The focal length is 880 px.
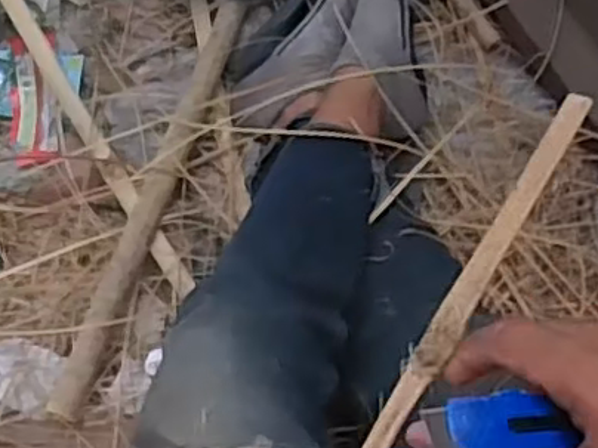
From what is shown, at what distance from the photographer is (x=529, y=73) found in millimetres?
980

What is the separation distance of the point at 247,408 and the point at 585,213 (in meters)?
0.52

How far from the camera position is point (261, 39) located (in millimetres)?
1028

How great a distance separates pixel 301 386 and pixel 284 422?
36mm

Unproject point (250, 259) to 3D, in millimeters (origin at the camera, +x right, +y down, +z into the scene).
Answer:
(-36, 26, 649)

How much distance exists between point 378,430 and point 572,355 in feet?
0.31

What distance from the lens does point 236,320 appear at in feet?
1.88

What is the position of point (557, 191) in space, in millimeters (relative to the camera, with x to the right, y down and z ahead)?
(254, -33, 910)

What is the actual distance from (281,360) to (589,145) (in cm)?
50.3

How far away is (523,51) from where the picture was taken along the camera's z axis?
3.284 feet

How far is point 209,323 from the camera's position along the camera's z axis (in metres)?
0.56

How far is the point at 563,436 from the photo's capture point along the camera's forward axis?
33.1cm

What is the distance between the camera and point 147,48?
3.490 feet

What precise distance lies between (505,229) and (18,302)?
0.62m

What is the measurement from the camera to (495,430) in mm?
327

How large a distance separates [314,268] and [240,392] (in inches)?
7.86

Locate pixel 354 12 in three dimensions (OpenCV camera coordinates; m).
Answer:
(0.058, -0.227, 0.957)

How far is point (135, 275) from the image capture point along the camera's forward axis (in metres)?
0.87
